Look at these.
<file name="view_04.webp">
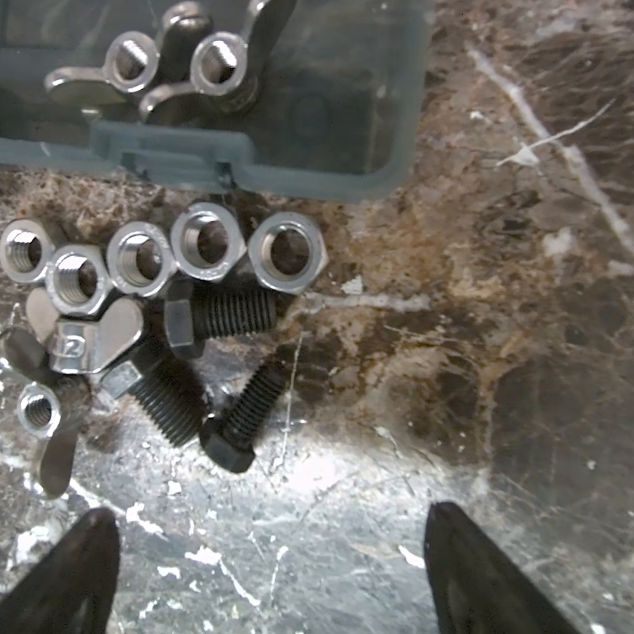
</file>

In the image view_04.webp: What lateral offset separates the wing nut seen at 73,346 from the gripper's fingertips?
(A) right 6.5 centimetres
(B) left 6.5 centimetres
B

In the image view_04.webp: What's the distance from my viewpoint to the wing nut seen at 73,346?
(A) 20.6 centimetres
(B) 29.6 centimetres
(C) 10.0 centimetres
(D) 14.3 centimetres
D

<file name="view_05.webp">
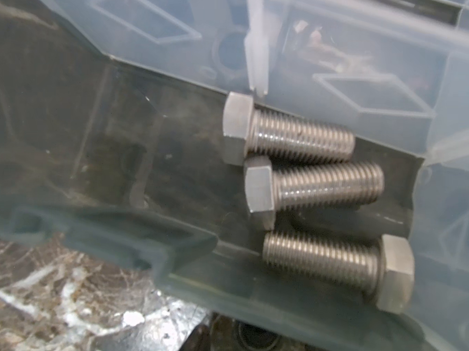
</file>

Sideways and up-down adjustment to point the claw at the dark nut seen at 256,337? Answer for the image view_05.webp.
left 0.0 centimetres / down 0.7 centimetres

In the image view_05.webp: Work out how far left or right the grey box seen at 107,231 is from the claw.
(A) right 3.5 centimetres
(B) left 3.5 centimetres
B

